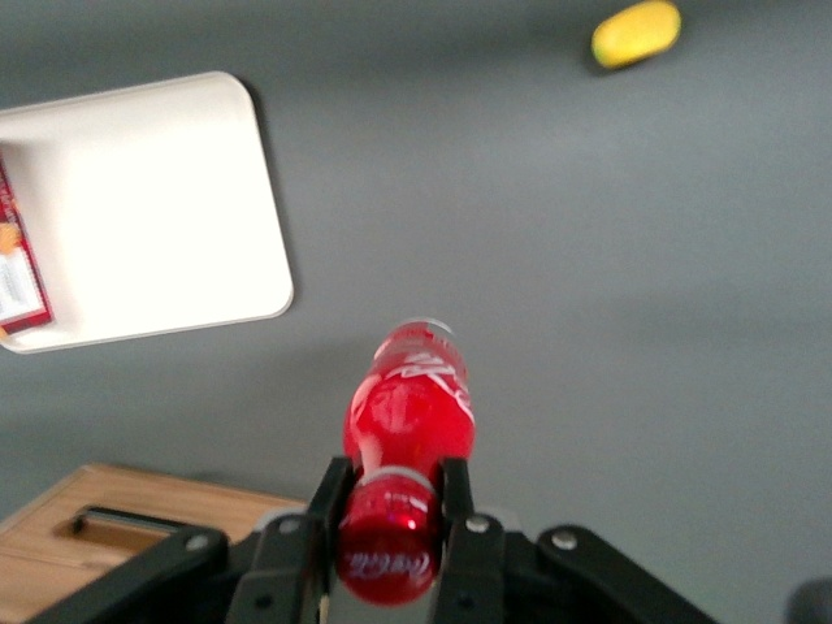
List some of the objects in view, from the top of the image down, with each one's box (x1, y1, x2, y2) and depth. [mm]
yellow oval object: [592, 0, 681, 69]; 461 mm
white tray: [0, 73, 292, 352]; 555 mm
red snack box: [0, 155, 53, 338]; 554 mm
wooden box: [0, 464, 303, 624]; 508 mm

